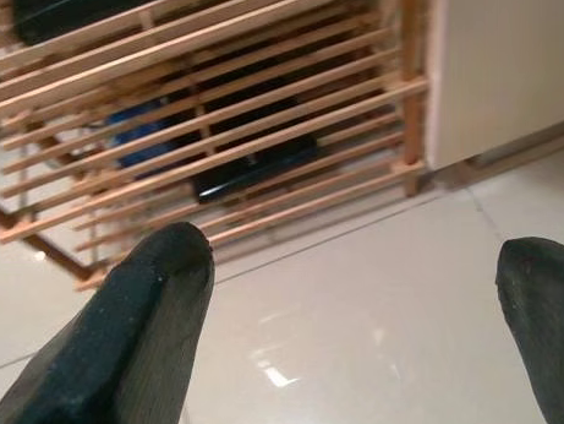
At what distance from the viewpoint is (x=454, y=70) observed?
2.002 ft

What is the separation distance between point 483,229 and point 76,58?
0.643 meters

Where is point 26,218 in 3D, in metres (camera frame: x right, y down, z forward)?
(-0.351, 0.009, 0.712)

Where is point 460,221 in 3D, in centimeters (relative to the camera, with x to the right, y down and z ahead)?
(30.2, 1.6, 81.9)

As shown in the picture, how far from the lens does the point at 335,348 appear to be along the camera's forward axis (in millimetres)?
782

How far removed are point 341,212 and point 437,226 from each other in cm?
16.7

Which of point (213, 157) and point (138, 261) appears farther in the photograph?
point (213, 157)

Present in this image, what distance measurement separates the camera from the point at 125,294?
70mm

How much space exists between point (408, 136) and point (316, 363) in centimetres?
38.3

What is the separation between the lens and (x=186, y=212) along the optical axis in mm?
904

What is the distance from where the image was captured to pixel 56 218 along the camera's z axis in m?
0.715

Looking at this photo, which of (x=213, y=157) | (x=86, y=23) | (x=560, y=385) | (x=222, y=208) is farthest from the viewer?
(x=222, y=208)

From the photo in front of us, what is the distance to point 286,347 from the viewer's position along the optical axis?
80.4 cm

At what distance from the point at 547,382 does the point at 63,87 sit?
1.674ft

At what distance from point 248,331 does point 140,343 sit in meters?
0.789

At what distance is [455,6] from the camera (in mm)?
515

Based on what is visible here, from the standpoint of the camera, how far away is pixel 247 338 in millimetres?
827

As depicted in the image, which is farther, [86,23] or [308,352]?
[308,352]

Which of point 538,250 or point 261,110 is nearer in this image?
point 538,250

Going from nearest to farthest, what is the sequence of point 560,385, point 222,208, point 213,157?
point 560,385
point 213,157
point 222,208

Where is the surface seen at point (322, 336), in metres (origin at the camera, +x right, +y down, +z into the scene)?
(0.066, 0.199, 0.797)

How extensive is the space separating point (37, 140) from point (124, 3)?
0.841 ft

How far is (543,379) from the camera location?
0.082 m
